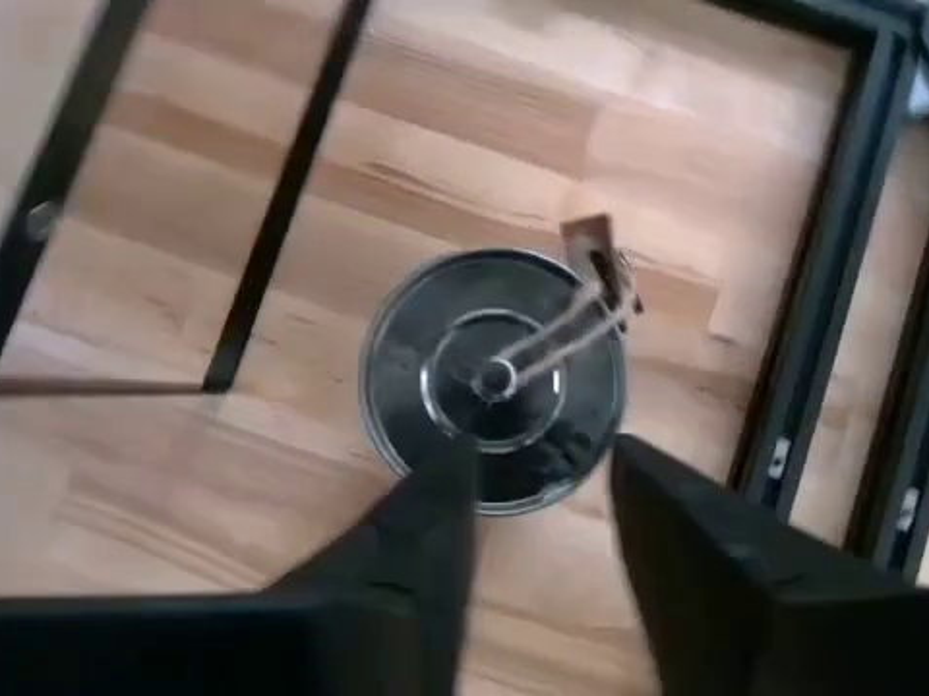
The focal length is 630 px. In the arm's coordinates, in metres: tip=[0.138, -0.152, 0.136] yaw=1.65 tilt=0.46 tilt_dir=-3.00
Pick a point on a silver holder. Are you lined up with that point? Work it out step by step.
Silver holder: pixel (492, 377)
Going straight down, the gripper lands at: (541, 441)
Offset right in the image ≈ -0.014 m
Offset up in the image ≈ 0.017 m
Image right, in the arm's axes = (cos(yaw), sin(yaw)) = (cos(1.65), sin(1.65)) = (-0.079, 0.997)
Image up, in the arm's axes = (-sin(yaw), cos(yaw)) = (-0.997, -0.079)
Move = offset right * image right + offset up * image up = -0.014 * (-0.079, 0.997) + 0.017 * (-0.997, -0.079) = (-0.016, -0.015) m
New position = tip + move = (0.138, -0.152) + (-0.016, -0.015) = (0.122, -0.167) m
Length of the move = sqrt((-0.016)^2 + (-0.015)^2) = 0.022 m
Lined up (within 0.02 m)? 0.022 >= 0.02, so no
